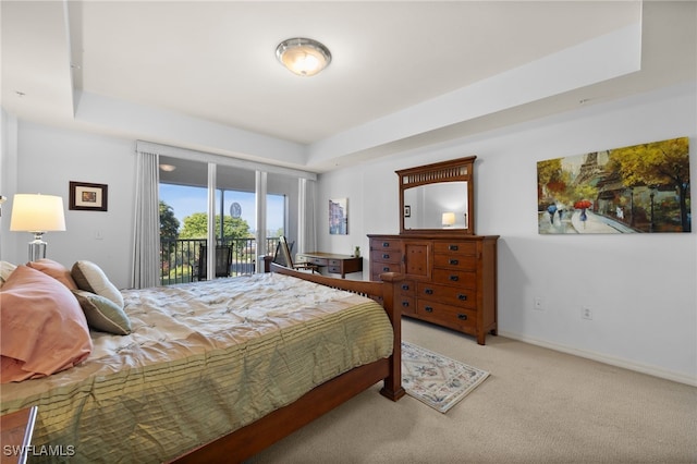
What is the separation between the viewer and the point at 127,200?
357cm

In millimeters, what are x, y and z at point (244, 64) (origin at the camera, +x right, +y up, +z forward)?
(-900, 1447, 2482)

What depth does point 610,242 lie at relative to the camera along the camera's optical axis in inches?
101

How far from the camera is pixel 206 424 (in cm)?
116

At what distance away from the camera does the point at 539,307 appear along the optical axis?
2.96 meters

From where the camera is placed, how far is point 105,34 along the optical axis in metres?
2.08

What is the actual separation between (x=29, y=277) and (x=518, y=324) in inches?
150

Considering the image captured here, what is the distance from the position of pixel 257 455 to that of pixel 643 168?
11.5 feet

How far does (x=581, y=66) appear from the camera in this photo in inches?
88.1

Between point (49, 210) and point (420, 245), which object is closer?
point (49, 210)

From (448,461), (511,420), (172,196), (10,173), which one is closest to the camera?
(448,461)

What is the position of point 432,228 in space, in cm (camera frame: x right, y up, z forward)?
(112, 5, 381)

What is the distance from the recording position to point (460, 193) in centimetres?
355

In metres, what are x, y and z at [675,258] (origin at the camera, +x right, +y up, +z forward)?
(2.59, -0.21, 2.27)

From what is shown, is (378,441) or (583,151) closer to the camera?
(378,441)

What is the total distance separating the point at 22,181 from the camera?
9.79 feet

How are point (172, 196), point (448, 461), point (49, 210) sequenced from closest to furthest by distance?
1. point (448, 461)
2. point (49, 210)
3. point (172, 196)

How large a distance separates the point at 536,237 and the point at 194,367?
320 centimetres

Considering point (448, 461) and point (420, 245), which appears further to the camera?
point (420, 245)

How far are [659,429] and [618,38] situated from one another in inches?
102

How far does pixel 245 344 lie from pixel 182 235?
3381 mm

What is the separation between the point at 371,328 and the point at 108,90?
3.49 meters

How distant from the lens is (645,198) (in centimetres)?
236
